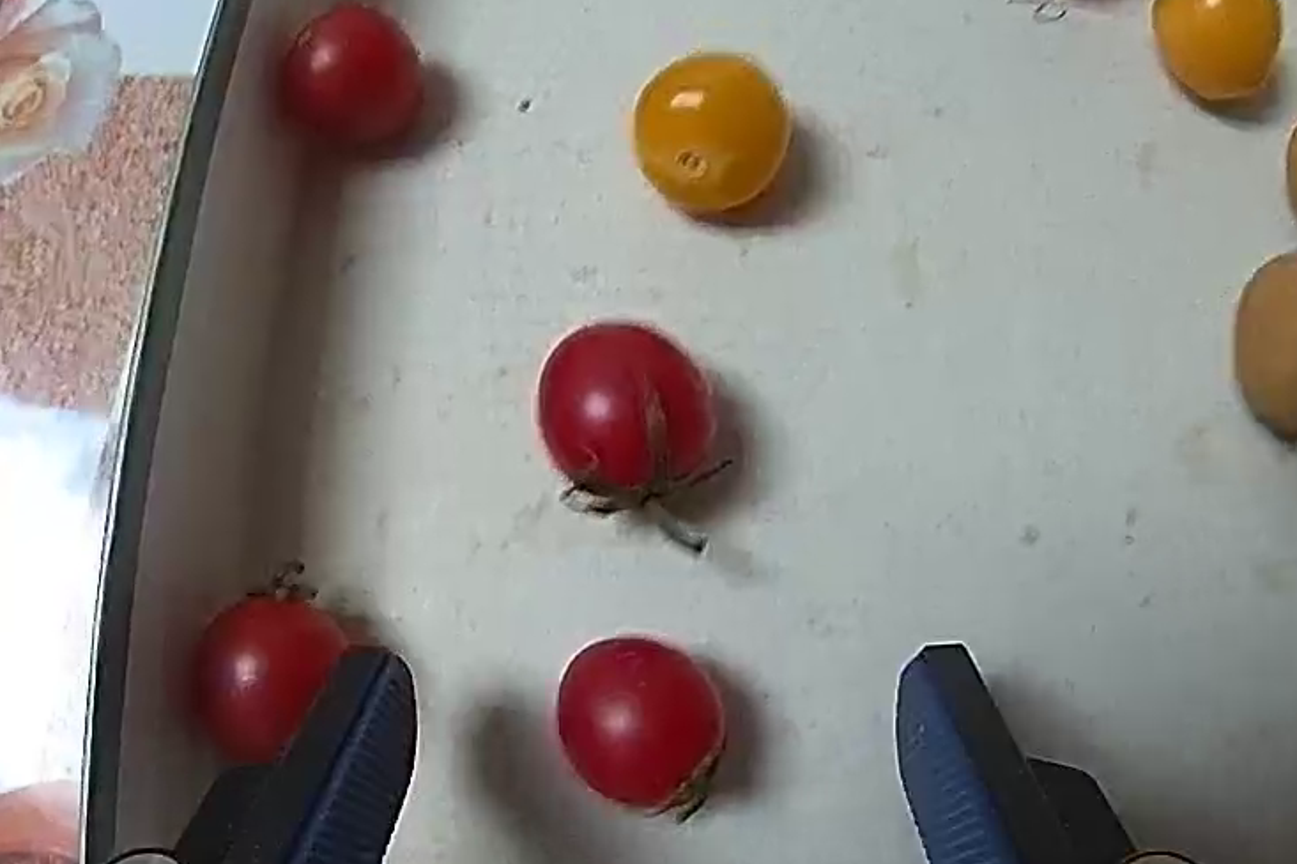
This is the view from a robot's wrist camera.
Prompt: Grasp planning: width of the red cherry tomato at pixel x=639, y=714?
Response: 20 mm

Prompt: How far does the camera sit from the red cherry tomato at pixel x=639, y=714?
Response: 120 mm

